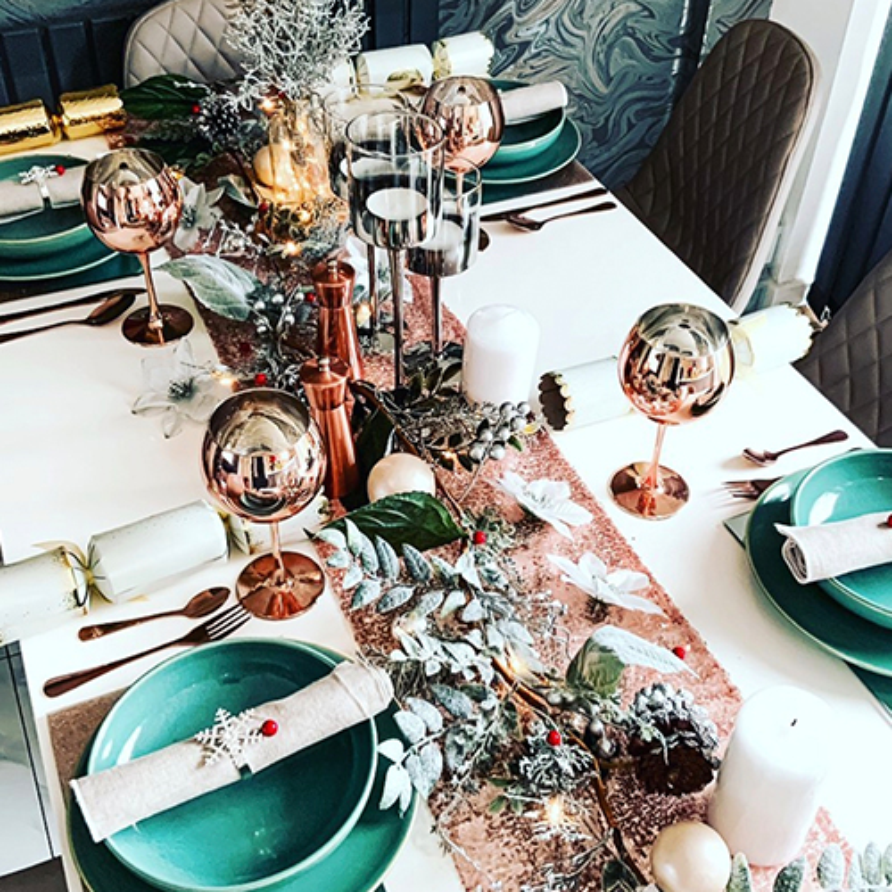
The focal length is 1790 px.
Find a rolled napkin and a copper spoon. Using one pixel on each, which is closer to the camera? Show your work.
Rolled napkin: pixel (257, 751), depth: about 119.1 cm
Copper spoon: pixel (188, 611), depth: about 133.4 cm
Depths: 119.1 < 133.4
Closer: rolled napkin
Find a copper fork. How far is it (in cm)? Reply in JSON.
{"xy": [191, 637], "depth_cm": 131.4}
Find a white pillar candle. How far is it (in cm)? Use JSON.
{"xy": [773, 775], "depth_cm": 112.1}
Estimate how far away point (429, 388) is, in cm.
150.7
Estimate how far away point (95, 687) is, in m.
1.280
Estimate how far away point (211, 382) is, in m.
1.532
